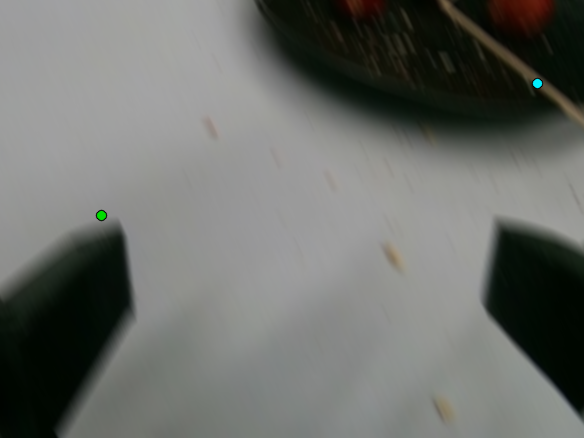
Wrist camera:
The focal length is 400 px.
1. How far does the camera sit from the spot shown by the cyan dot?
18.3 cm
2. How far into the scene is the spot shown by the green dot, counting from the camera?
13.7 cm
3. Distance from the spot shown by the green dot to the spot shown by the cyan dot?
19.3 cm
